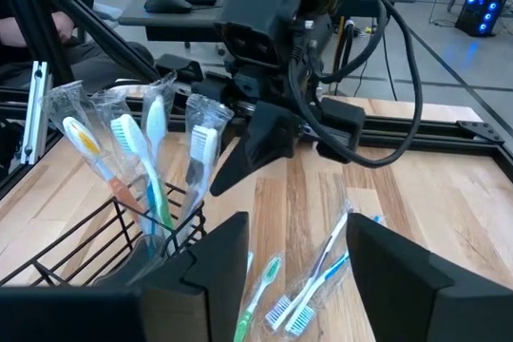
How far is it from the fingertips to the white toothbrush at column 284, row 307? Roughly is fine.
around 9 inches
